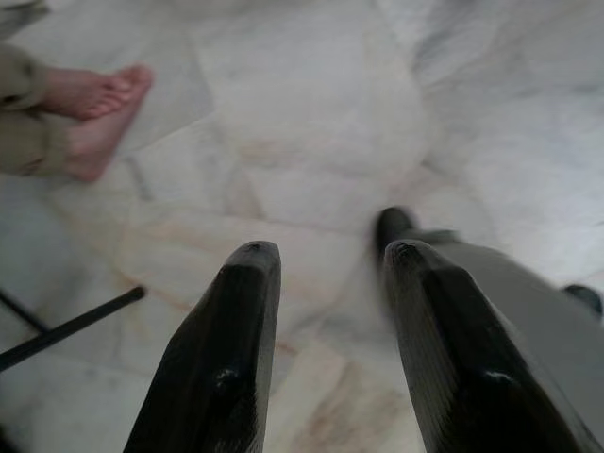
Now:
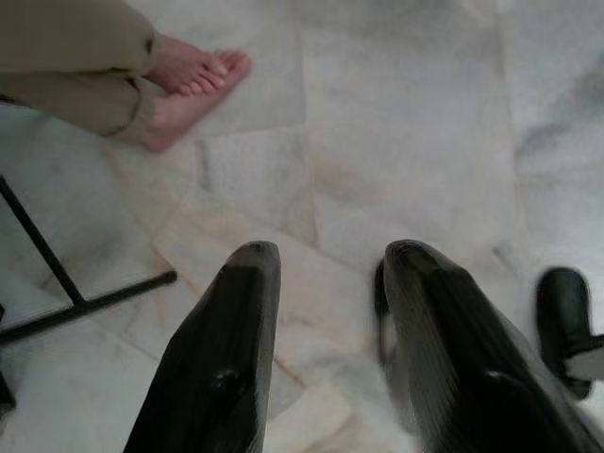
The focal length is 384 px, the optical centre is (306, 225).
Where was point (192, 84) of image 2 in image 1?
[99, 106]
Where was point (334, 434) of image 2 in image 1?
[335, 388]
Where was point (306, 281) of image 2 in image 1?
hidden
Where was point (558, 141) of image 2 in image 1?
[445, 46]
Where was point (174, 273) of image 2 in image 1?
[141, 288]
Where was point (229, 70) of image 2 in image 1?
[132, 84]
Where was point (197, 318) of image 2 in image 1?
on the gripper
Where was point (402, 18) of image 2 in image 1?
out of view
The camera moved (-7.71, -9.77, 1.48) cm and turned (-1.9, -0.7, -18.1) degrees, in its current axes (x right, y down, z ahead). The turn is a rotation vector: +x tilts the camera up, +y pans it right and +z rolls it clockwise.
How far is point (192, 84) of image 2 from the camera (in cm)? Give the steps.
Same point in image 1: (99, 106)
Lens distortion: small
With the camera's turn undone = (99, 106) rotated by (1.9, 0.7, 18.1) degrees = (152, 34)
Shift in y = 34 - 84 = -50 px
Pixels from centre = 34 - 225 = -191 px
Depth = (focal length * move down - pixels from centre * move ahead) / shift = (384 * (-9.77) - (-191) * 1.48) / (-50) = (-3751.68 - (-282.68)) / (-50) = -3469 / (-50) = 69.4 cm
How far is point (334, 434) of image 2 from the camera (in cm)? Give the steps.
Same point in image 1: (335, 388)
Lens distortion: small
With the camera's turn undone = (335, 388) rotated by (1.9, 0.7, 18.1) degrees = (290, 375)
Shift in y = 375 - 434 = -59 px
Pixels from centre = 375 - 225 = 150 px
Depth = (focal length * move down - pixels from centre * move ahead) / shift = (384 * (-9.77) - 150 * 1.48) / (-59) = (-3751.68 - 222) / (-59) = -3973.68 / (-59) = 67.4 cm
